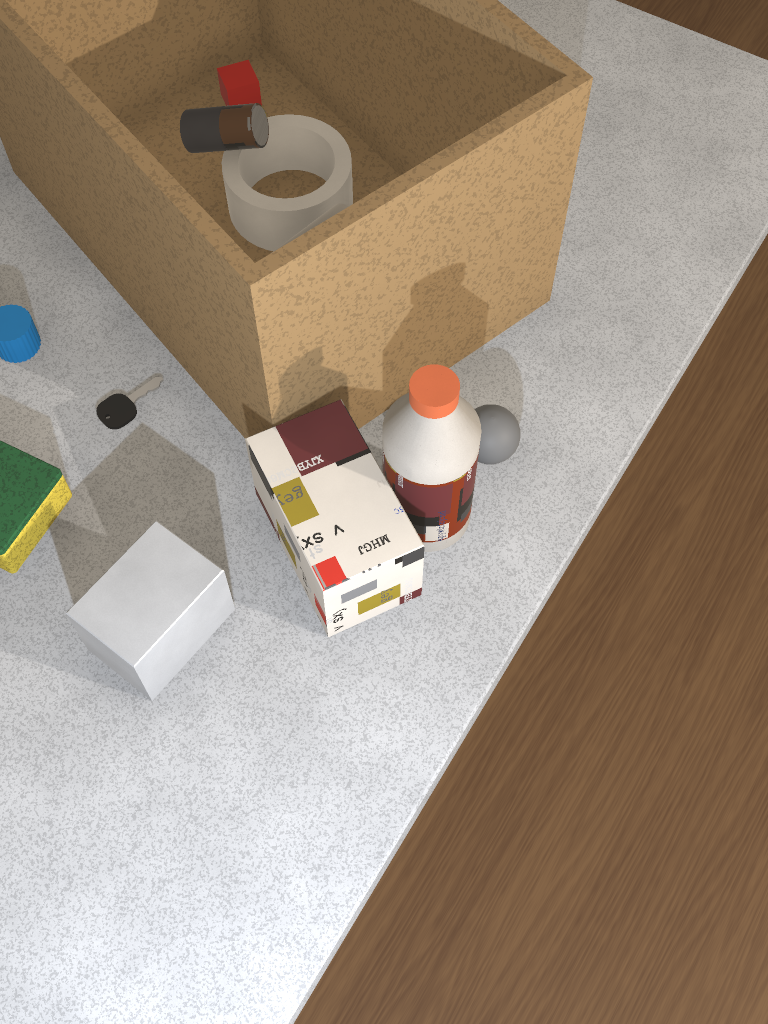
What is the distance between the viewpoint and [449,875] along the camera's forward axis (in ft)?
4.386

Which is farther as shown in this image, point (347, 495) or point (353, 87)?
point (353, 87)

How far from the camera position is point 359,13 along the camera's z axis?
886 mm

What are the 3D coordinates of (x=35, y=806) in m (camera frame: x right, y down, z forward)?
(-0.218, 0.184, 0.738)

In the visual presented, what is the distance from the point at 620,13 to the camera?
42.36 inches

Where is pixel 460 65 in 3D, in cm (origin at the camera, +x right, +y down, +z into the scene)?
(5.3, -31.0, 81.7)

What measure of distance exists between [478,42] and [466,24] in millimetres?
14

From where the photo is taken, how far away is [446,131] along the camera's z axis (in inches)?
34.71

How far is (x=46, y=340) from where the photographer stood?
0.906 m

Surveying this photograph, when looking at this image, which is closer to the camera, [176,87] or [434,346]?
[434,346]

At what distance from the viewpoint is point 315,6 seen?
93.4 centimetres

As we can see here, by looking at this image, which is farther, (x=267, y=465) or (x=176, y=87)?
(x=176, y=87)

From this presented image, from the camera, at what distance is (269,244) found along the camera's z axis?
93.7 cm

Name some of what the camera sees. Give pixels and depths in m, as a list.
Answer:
- cube [239,84]: 0.991 m
- bottle [433,455]: 0.716 m

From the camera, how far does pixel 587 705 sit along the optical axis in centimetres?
143.0

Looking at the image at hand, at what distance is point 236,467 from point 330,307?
0.176 m

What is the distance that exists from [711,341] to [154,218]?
113.4cm

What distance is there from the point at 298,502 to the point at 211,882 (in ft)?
0.785
